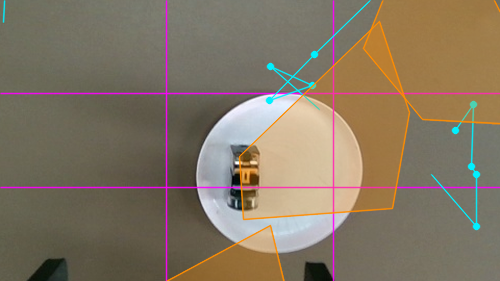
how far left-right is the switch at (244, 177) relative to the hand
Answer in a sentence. Centering the tool tip on the switch at (244, 177) calls for a sideways translation of 4.3 cm to the right.
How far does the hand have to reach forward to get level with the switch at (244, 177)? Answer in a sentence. Moving straight along its axis, the tool tip reaches the level of the switch at (244, 177) after 26.1 cm.
